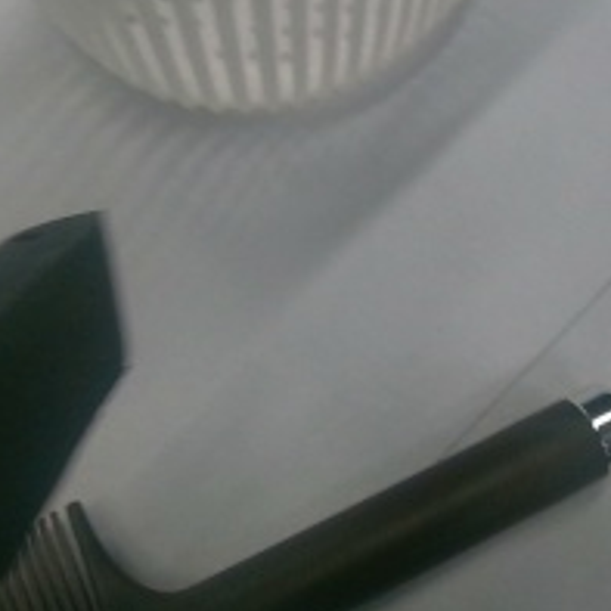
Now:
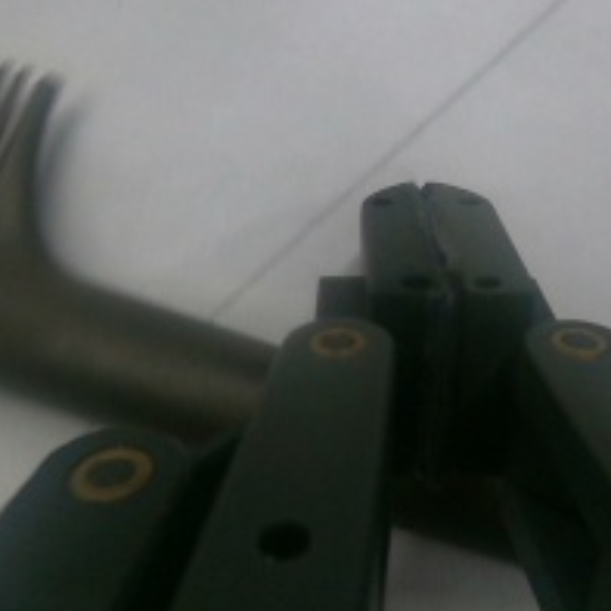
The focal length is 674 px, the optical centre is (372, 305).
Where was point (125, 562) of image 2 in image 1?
on the gripper
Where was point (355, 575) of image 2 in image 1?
on the gripper
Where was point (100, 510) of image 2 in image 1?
on the gripper
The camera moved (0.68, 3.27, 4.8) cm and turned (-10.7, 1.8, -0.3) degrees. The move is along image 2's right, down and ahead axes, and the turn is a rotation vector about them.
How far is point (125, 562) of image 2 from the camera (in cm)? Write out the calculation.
In image 1: it moves with the camera, so can't triangulate
Estimated depth ≈ 5.2 cm
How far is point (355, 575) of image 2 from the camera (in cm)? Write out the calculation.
In image 1: it moves with the camera, so can't triangulate
Estimated depth ≈ 5.0 cm
